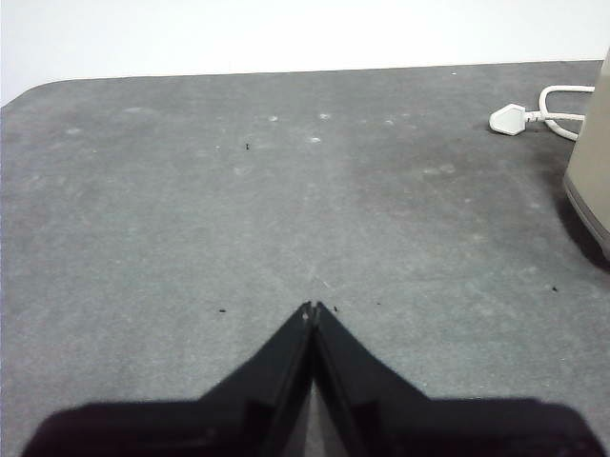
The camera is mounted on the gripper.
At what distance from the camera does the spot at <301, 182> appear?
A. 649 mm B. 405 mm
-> B
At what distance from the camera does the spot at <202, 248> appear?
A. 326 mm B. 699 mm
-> A
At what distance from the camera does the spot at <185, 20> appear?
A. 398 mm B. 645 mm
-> B
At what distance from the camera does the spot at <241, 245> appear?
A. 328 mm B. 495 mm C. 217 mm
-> A
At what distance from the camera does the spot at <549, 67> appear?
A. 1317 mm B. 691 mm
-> B
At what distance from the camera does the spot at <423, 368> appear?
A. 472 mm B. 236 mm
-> B
